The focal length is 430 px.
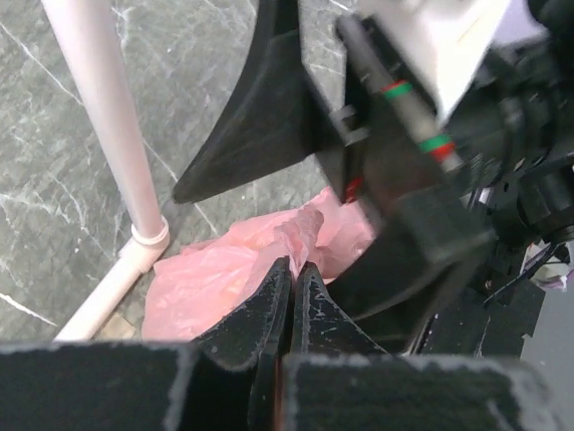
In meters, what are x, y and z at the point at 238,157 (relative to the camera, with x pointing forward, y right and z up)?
(0.220, -0.024, 0.029)

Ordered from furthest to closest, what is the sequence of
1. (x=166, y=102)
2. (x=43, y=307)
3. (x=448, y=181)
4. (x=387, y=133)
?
(x=166, y=102), (x=43, y=307), (x=387, y=133), (x=448, y=181)

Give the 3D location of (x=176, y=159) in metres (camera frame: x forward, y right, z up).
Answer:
(0.507, -0.126, 0.064)

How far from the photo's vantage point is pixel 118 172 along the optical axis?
29.6 centimetres

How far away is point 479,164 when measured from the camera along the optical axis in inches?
6.26

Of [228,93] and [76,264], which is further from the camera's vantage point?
[228,93]

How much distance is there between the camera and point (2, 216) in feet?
1.477

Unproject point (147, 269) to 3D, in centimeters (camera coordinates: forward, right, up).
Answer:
(44.4, -14.0, -5.4)

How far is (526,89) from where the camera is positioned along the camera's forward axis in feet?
0.523

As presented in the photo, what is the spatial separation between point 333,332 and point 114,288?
380 mm

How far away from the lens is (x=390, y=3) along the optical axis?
0.453 feet

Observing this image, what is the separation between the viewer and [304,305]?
3.92 inches

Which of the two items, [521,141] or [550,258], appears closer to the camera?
[521,141]

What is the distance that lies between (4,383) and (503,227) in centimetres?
55.6

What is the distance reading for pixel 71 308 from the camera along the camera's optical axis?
1.413ft

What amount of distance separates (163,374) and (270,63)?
167 mm

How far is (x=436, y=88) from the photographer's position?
12.8 centimetres

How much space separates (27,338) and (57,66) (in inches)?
12.07

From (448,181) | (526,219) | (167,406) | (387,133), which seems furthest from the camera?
(526,219)

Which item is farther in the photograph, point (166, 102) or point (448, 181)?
point (166, 102)

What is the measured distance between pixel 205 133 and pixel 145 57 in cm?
12.6

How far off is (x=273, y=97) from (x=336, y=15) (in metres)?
0.506

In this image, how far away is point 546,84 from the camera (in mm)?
160
